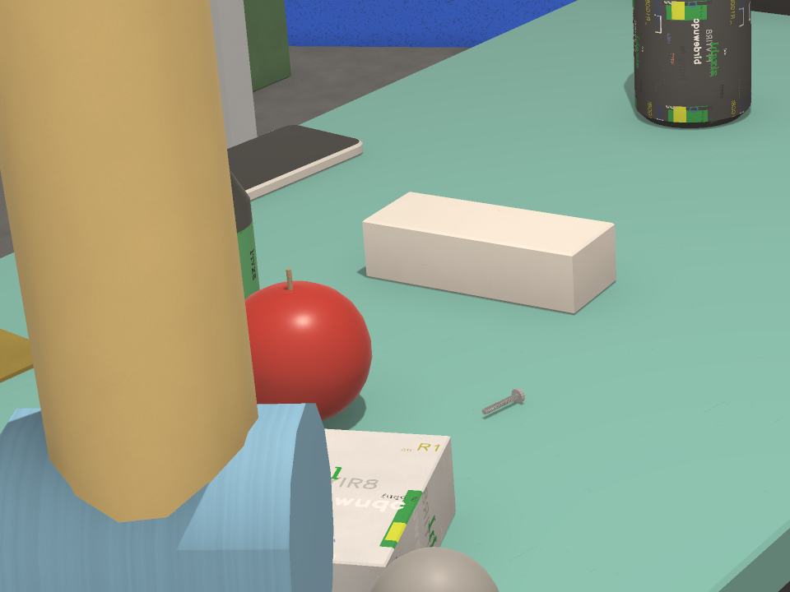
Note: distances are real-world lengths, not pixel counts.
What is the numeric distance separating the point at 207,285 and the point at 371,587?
222 mm

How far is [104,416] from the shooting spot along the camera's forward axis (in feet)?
1.970

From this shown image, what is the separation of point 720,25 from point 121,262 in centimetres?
79.0

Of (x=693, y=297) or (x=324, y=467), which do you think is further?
(x=693, y=297)

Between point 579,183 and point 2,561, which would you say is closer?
point 2,561

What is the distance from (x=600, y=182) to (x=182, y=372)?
26.84 inches

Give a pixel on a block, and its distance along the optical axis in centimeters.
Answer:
(490, 252), 108.2 centimeters

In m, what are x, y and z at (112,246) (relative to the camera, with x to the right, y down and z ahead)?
(-0.080, -0.014, 0.576)

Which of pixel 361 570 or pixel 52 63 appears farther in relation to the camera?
pixel 361 570

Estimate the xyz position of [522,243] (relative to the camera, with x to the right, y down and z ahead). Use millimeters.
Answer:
(67, -27, 1073)

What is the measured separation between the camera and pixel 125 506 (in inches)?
24.15

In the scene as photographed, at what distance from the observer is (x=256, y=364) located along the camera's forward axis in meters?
0.939

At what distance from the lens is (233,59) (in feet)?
7.329

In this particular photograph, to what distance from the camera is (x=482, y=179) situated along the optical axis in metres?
1.267

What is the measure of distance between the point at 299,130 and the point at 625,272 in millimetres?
320

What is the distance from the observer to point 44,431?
2.047 feet

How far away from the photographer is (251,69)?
3.968 meters

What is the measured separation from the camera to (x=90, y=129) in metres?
0.561
